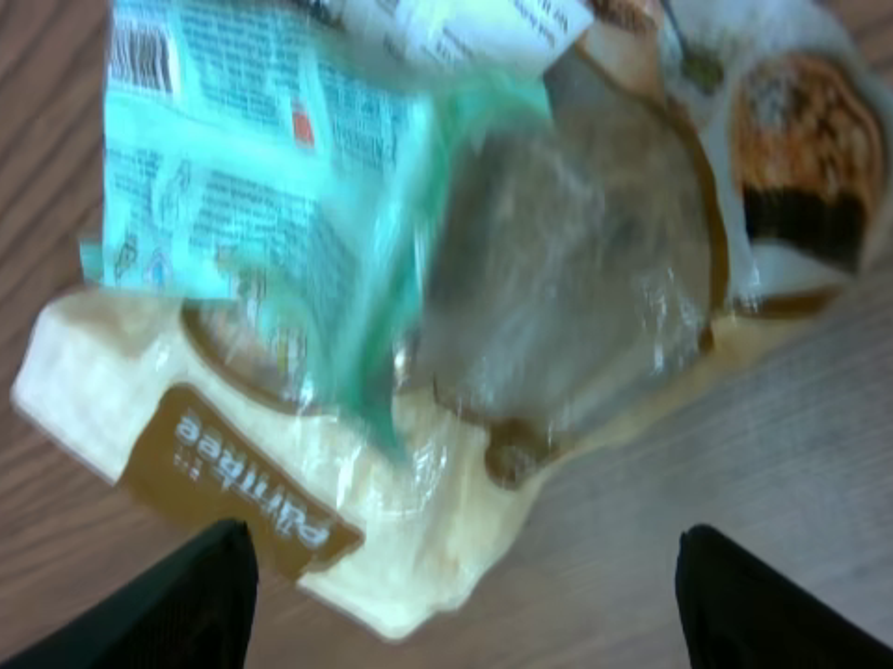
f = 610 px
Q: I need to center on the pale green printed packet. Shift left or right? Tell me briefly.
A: Hmm, left.
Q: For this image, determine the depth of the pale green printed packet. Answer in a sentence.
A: It's about 135 millimeters away.
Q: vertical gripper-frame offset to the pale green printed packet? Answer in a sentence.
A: The pale green printed packet is 50 millimeters up.
